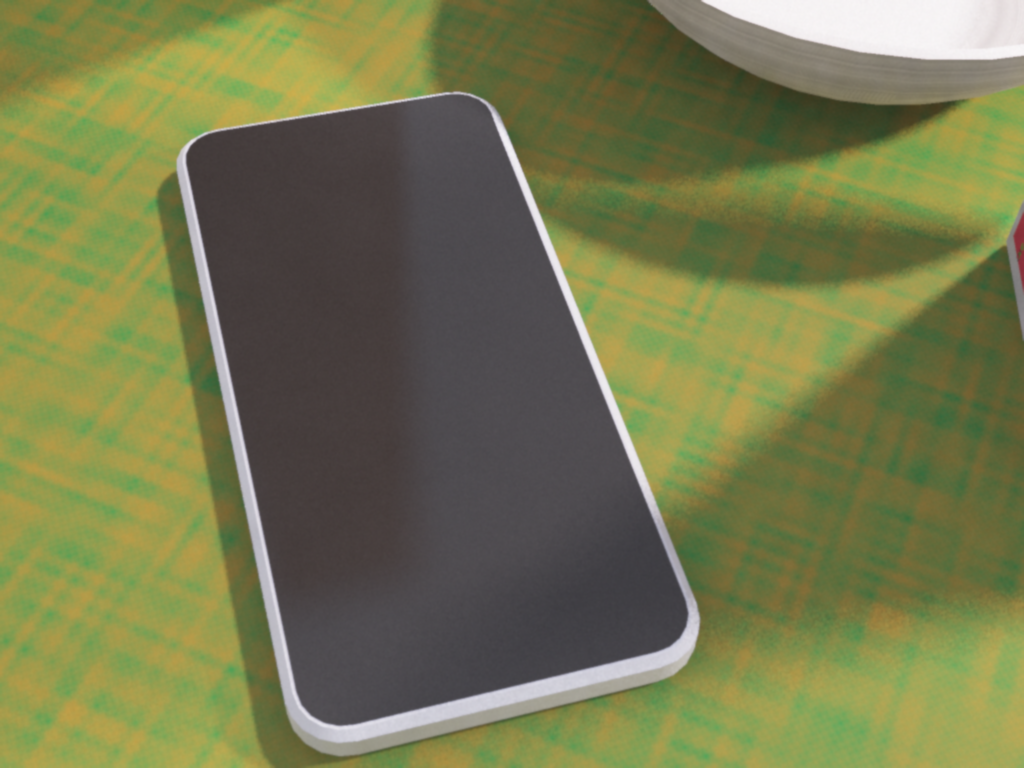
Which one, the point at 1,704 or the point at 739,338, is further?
the point at 739,338

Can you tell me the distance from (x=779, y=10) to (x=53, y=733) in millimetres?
231

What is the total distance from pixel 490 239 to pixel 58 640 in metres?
0.113

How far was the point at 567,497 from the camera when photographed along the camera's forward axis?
10.39 inches

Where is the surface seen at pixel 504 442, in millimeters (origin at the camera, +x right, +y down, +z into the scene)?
(-1, 11, 271)

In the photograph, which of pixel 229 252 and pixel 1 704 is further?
pixel 229 252

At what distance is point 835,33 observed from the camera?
353 mm

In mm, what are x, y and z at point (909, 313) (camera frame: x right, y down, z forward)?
(81, -14, 304)

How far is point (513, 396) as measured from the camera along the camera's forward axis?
277 mm

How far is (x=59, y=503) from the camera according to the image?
270 millimetres

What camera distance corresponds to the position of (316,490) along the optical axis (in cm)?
26.3

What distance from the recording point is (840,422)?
286mm

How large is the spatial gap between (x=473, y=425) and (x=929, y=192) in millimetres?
122

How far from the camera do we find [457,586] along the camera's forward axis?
0.252 m

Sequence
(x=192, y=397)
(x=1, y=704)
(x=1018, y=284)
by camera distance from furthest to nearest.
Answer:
(x=1018, y=284), (x=192, y=397), (x=1, y=704)

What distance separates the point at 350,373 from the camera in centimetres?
28.0
